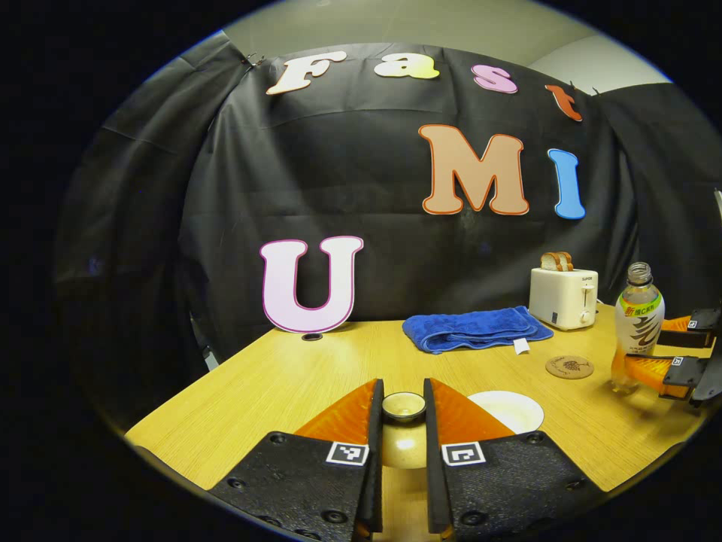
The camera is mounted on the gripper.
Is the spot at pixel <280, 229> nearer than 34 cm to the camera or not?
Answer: Nope
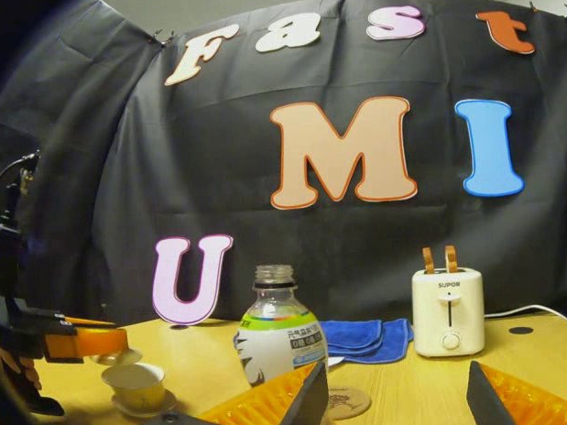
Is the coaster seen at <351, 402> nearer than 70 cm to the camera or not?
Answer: Yep
